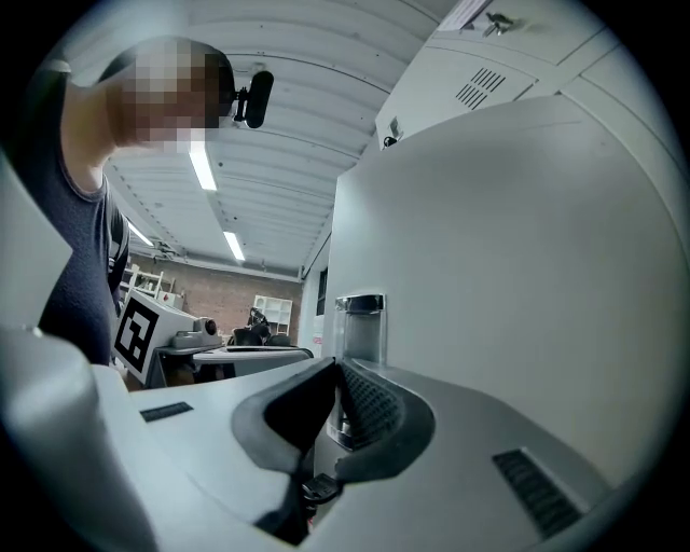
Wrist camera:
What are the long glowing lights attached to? The long glowing lights are on the white ceiling.
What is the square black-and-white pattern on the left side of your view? A fiducial marker
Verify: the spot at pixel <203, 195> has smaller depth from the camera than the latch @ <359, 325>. no
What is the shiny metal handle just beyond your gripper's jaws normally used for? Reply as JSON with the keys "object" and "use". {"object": "metal handle", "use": "opening and closing the cabinet door"}
